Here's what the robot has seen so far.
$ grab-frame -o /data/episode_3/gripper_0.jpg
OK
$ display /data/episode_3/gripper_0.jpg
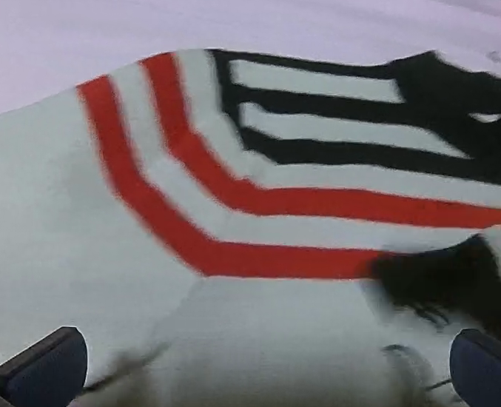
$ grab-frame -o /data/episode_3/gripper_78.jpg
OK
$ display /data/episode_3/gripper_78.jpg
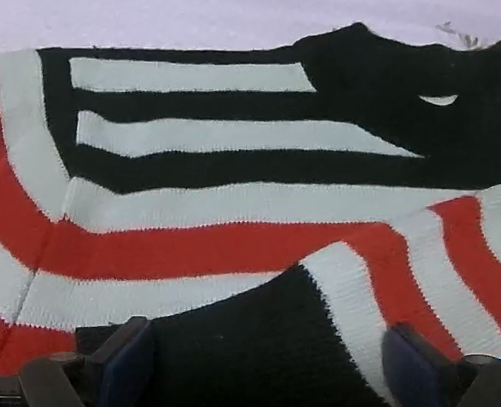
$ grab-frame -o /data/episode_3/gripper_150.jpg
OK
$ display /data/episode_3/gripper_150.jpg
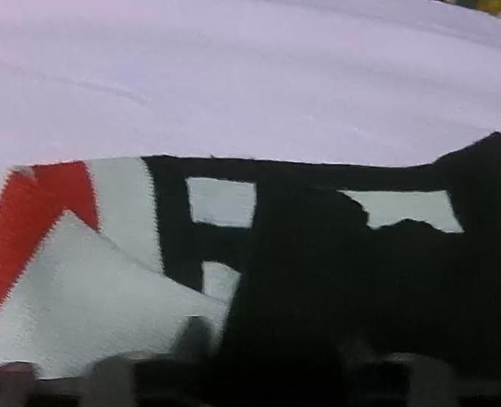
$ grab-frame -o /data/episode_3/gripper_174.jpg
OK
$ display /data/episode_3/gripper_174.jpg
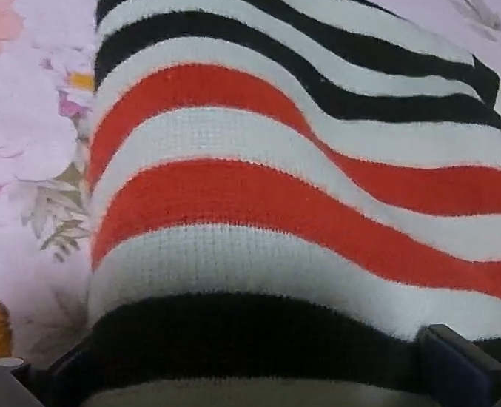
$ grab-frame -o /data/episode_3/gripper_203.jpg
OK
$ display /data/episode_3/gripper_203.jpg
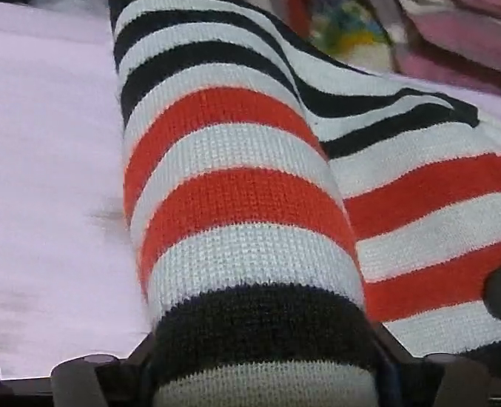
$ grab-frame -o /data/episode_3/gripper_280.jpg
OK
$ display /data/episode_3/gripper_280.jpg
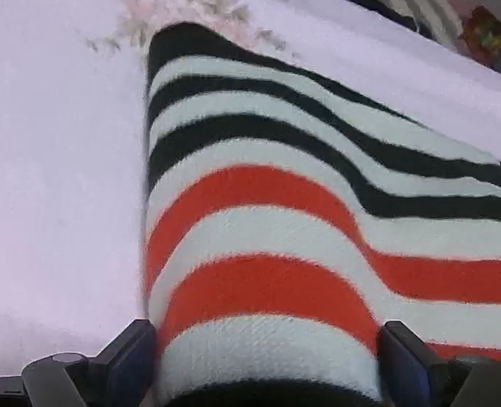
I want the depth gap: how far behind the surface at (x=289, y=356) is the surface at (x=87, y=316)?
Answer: 5.2 centimetres
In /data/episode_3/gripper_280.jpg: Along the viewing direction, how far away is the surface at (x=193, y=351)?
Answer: 12.3 centimetres
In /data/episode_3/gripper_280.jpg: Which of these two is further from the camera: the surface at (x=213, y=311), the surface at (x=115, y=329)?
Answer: The surface at (x=115, y=329)
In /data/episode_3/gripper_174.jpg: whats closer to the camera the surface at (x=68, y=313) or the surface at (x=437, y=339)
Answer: The surface at (x=437, y=339)
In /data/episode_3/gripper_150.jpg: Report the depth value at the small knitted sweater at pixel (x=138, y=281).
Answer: 16.0 centimetres
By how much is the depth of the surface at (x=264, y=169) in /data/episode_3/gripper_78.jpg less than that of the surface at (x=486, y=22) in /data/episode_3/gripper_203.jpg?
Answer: 76.0 centimetres
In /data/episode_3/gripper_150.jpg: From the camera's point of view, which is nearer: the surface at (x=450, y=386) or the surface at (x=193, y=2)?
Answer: The surface at (x=450, y=386)
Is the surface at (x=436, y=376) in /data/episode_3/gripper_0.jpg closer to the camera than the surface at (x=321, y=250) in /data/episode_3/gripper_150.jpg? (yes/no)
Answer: No
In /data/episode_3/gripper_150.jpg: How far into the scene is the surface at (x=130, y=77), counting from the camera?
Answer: 25.2 centimetres
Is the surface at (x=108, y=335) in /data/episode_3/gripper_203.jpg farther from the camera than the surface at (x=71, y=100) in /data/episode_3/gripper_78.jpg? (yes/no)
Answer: Yes
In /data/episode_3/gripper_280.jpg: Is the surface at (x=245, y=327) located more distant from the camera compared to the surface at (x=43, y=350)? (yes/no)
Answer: No
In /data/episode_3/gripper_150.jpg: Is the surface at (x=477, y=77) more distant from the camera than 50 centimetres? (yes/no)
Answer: No
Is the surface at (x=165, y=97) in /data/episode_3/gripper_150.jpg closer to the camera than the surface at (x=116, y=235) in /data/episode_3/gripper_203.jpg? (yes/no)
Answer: Yes
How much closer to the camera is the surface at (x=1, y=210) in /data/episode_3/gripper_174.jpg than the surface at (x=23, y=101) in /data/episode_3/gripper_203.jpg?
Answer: 20.7 centimetres
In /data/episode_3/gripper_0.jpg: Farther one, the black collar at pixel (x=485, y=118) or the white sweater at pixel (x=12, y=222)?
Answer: The black collar
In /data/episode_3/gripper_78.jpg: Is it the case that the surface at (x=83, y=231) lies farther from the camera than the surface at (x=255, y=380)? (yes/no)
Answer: Yes
